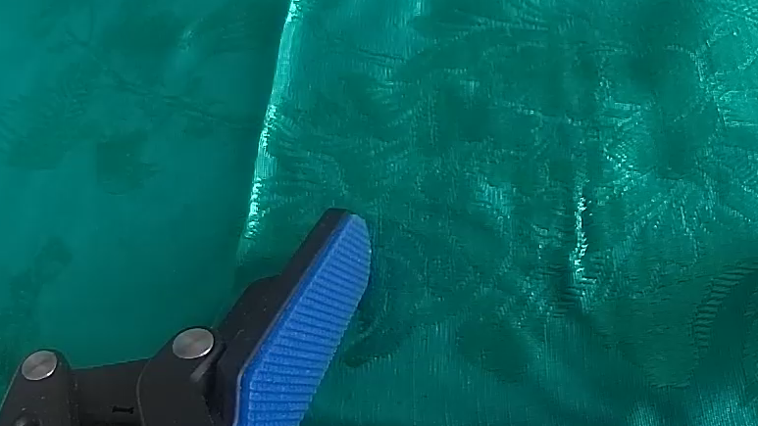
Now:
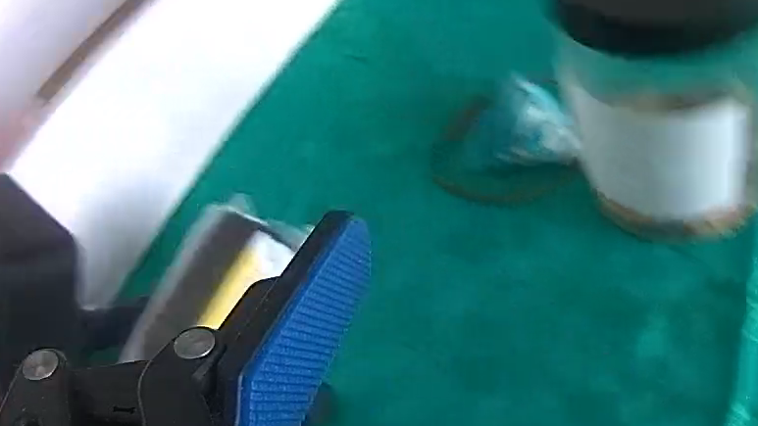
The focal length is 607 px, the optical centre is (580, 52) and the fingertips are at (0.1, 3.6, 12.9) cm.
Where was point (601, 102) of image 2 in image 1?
out of view
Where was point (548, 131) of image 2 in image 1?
out of view
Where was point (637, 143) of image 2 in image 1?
out of view
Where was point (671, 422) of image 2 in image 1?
[198, 152]
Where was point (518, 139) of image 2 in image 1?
out of view
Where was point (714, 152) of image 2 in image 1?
out of view
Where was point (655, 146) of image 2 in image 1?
out of view
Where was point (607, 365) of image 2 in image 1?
[139, 101]
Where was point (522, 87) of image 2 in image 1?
out of view
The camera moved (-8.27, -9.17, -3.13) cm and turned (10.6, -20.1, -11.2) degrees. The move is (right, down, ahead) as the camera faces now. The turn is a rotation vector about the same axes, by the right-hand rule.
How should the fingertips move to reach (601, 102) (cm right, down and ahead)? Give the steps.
Same point in image 1: out of view, so can't triangulate
Depth ≈ 19.4 cm
Right of the camera = (x - centre x) * depth / focal length = (601 - 580) * 19.4 / 607 = 0.7 cm
Down from the camera = (y - centre y) * depth / focal length = (102 - 52) * 19.4 / 607 = 1.6 cm
From the fingertips = (right, down, depth) - fingertips = (0.7, 1.6, 19.4) - (0.1, 3.6, 12.9) = (0.6, -2.0, 6.5) cm
Between the fingers? no
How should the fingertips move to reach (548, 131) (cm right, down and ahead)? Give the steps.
Same point in image 1: out of view, so can't triangulate
Depth ≈ 26.3 cm
Right of the camera = (x - centre x) * depth / focal length = (548 - 580) * 26.3 / 607 = -1.4 cm
Down from the camera = (y - centre y) * depth / focal length = (131 - 52) * 26.3 / 607 = 3.4 cm
From the fingertips = (right, down, depth) - fingertips = (-1.4, 3.4, 26.3) - (0.1, 3.6, 12.9) = (-1.5, -0.2, 13.4) cm
Between the fingers? no
